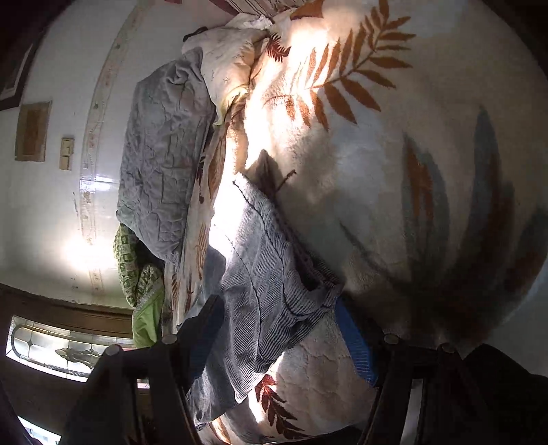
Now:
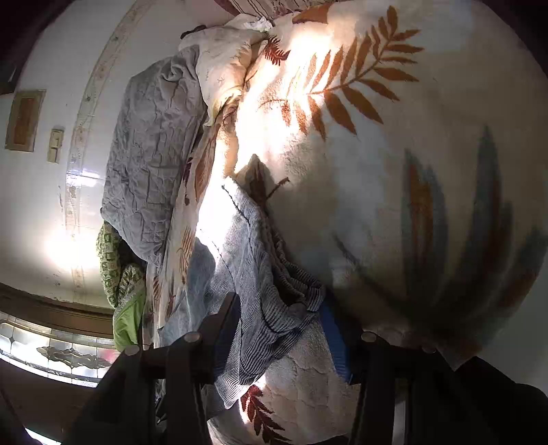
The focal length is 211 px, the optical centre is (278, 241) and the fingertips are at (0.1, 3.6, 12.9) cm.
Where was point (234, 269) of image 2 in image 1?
[249, 261]
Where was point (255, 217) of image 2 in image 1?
[268, 210]
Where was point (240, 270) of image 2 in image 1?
[257, 261]
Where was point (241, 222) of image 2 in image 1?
[253, 215]
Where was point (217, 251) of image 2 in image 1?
[230, 245]
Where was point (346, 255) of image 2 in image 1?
[352, 242]
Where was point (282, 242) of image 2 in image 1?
[295, 231]
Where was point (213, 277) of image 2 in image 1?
[228, 270]
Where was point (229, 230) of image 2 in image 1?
[241, 223]
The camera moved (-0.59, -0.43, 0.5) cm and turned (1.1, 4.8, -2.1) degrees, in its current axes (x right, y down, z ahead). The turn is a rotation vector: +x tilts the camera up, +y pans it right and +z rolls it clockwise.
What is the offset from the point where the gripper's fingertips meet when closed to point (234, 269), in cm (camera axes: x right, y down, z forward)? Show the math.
Match in image 1: (249, 261)
Lens distortion: small
With the camera's turn undone = (249, 261) rotated by (-1.1, -4.8, 2.1) degrees = (230, 264)
Parallax in y = 264 - 269 = -5 px, too small to triangulate
Depth: about 17.5 cm
Right of the camera = (x - centre x) * depth / focal length = (234 - 278) * 17.5 / 211 = -3.6 cm
Down from the camera = (y - centre y) * depth / focal length = (269 - 241) * 17.5 / 211 = 2.3 cm
From the fingertips = (right, down, depth) - fingertips = (-3.6, 2.3, 17.5) - (0.1, 3.6, 12.9) = (-3.7, -1.3, 4.6) cm
Is that point where the fingertips would close? no
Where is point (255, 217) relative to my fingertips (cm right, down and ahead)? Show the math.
Match in image 1: (268, 210)
Lens distortion: small
With the camera's turn undone = (268, 210) rotated by (-1.1, -4.8, 2.1) degrees = (251, 213)
Parallax in x = 251 - 255 = -4 px, too small to triangulate
Depth: about 15.7 cm
Right of the camera = (x - centre x) * depth / focal length = (255 - 278) * 15.7 / 211 = -1.7 cm
Down from the camera = (y - centre y) * depth / focal length = (217 - 241) * 15.7 / 211 = -1.8 cm
From the fingertips = (right, down, depth) - fingertips = (-1.7, -1.8, 15.7) - (0.1, 3.6, 12.9) = (-1.8, -5.4, 2.8) cm
Is that point where the fingertips would close? no
